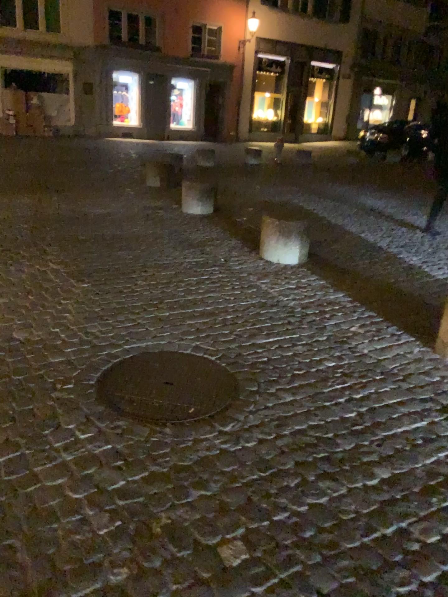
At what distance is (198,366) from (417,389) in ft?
4.01

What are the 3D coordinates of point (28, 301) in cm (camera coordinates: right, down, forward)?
(-138, 6, 345)

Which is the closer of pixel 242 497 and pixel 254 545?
pixel 254 545

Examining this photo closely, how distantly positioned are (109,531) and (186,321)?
1.77 m

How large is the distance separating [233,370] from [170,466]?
2.78 ft

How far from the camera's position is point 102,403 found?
2.35m

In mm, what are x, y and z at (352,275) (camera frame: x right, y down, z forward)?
(1183, -154, 4480)

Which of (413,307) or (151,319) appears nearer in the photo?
(151,319)

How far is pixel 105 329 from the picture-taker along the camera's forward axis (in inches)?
123

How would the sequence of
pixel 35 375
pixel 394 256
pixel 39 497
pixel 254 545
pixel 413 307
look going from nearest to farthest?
1. pixel 254 545
2. pixel 39 497
3. pixel 35 375
4. pixel 413 307
5. pixel 394 256

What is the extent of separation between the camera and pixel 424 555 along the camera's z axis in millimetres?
1656

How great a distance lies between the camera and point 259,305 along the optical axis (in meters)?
3.70

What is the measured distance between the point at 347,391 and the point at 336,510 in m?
0.90

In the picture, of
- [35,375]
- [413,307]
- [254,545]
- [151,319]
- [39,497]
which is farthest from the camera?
[413,307]

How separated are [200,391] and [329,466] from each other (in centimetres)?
76

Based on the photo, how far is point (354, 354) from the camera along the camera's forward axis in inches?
120

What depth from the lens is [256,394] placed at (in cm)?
253

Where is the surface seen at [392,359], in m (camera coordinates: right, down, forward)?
(1.05, 0.42, 3.03)

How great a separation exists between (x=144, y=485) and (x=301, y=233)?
3.45 m

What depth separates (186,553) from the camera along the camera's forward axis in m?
1.59

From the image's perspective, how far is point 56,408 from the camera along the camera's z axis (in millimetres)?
2295

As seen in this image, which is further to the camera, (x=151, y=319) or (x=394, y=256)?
(x=394, y=256)

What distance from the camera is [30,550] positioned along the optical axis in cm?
157
